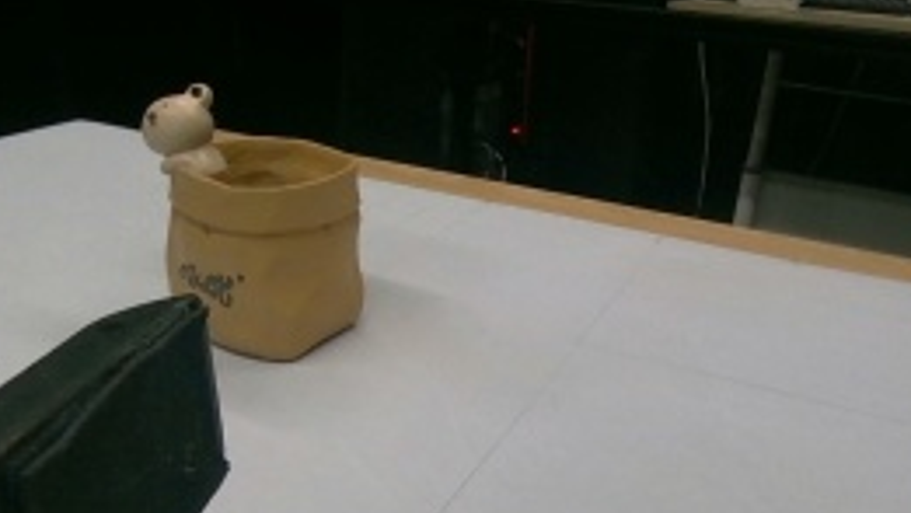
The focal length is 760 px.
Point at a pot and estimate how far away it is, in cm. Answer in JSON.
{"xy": [260, 249], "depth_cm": 29.7}
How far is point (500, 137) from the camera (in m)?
2.117
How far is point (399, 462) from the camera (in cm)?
26.6
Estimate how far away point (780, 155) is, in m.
1.741
